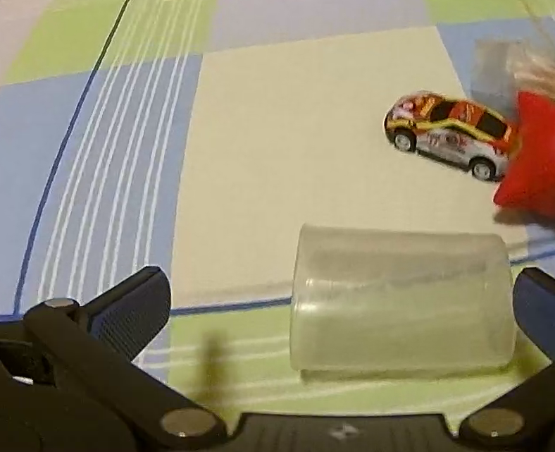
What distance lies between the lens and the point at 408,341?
0.540ft

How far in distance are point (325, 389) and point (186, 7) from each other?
0.924 ft

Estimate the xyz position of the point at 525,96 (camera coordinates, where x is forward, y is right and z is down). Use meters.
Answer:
(0.197, 0.103, -0.052)

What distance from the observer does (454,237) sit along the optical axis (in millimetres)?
180

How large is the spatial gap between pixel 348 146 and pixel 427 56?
86mm

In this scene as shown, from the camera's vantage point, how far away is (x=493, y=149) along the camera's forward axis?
210mm

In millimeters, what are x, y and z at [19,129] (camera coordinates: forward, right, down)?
(284, -156, -52)

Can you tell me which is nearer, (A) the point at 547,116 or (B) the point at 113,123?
(A) the point at 547,116

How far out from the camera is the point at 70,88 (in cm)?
30.2

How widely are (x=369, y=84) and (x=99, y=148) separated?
14.8cm

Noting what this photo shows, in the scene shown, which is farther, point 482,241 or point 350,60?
point 350,60

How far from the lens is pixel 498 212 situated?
21.0 centimetres

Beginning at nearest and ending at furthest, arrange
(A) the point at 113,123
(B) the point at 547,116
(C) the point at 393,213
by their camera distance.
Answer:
(B) the point at 547,116 → (C) the point at 393,213 → (A) the point at 113,123

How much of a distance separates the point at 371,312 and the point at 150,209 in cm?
11.8

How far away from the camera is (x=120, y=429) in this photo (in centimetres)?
6.3

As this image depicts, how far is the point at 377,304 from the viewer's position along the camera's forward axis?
0.165 metres

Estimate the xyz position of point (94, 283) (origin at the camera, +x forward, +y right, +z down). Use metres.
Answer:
(0.215, -0.078, 0.026)

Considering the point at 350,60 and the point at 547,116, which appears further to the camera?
the point at 350,60

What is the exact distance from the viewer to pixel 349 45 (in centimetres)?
29.6

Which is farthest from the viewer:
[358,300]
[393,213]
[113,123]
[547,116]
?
[113,123]

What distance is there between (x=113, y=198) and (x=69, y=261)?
3.9 cm

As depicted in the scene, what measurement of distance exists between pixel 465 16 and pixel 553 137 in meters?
0.160

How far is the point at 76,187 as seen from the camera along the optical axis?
0.251 metres
